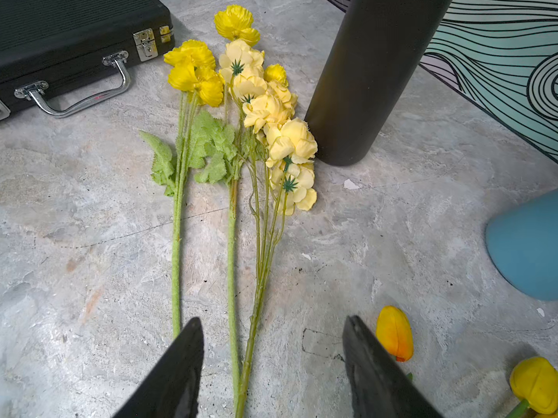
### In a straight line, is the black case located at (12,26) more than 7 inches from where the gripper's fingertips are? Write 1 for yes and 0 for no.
1

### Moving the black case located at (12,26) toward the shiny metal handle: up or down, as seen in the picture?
down

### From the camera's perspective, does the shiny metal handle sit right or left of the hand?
left

